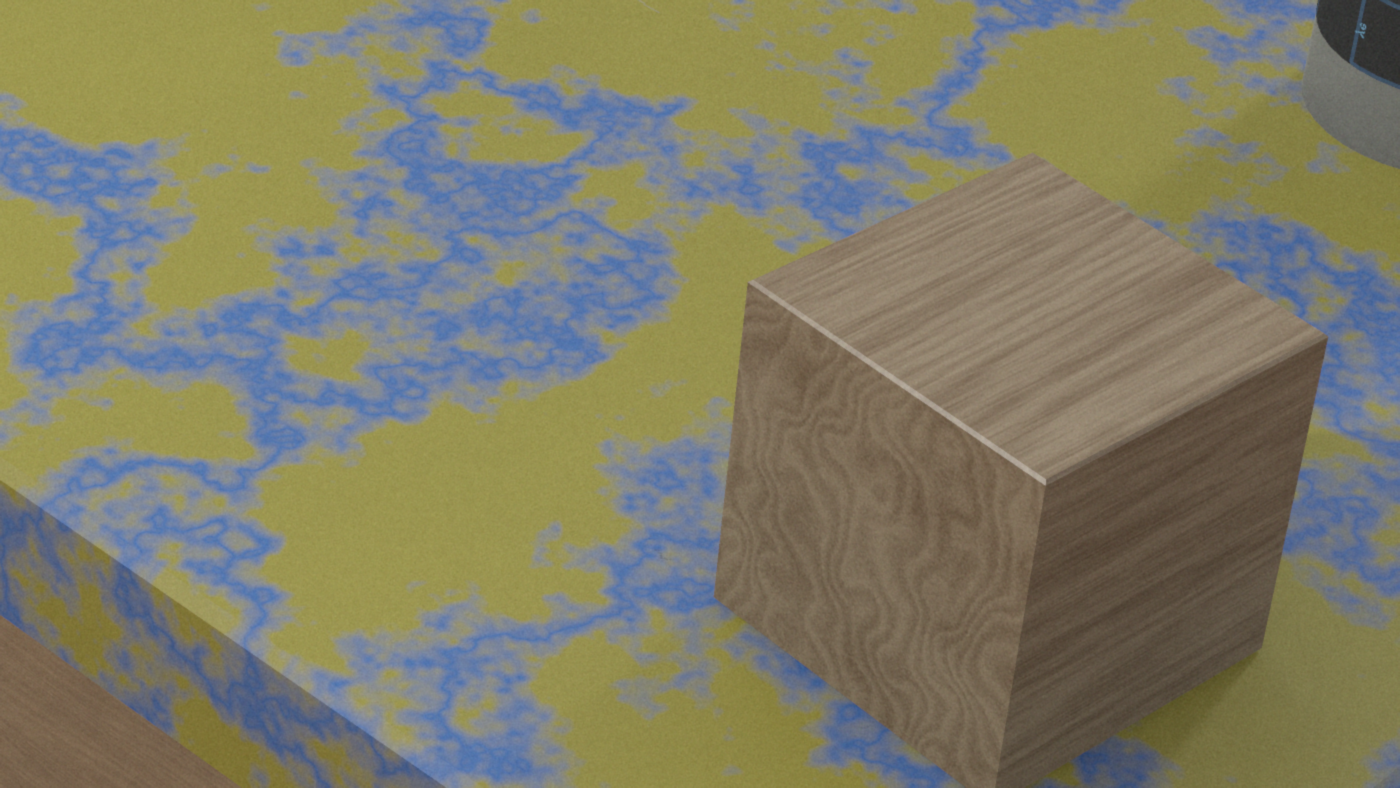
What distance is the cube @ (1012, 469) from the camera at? I'd estimate 51.2 centimeters.
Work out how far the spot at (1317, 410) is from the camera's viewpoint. Roughly 62.2 centimeters.
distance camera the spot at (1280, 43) 71.3 centimeters or so.
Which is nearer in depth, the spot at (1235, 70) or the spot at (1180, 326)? The spot at (1180, 326) is the nearer one.
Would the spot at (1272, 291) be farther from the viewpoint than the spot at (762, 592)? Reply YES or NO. YES
